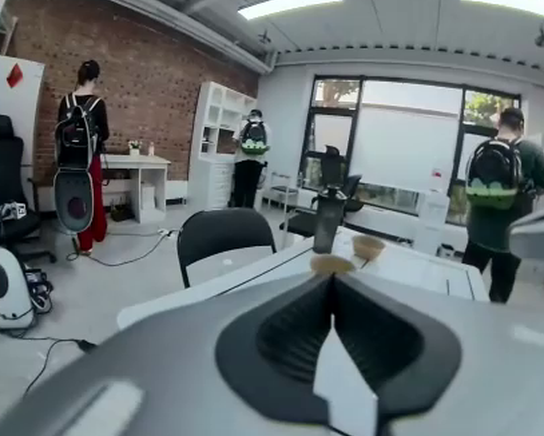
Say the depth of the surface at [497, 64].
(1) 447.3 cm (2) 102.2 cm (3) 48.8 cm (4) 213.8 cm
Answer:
(2) 102.2 cm
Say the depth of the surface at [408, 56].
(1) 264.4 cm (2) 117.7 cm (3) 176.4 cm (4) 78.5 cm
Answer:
(3) 176.4 cm
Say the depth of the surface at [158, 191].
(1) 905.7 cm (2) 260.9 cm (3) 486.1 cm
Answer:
(2) 260.9 cm
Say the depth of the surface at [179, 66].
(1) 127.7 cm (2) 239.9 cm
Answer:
(2) 239.9 cm
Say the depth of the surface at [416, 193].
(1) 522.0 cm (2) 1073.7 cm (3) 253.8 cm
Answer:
(3) 253.8 cm
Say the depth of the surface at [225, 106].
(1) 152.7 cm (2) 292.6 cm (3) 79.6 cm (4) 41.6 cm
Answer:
(2) 292.6 cm
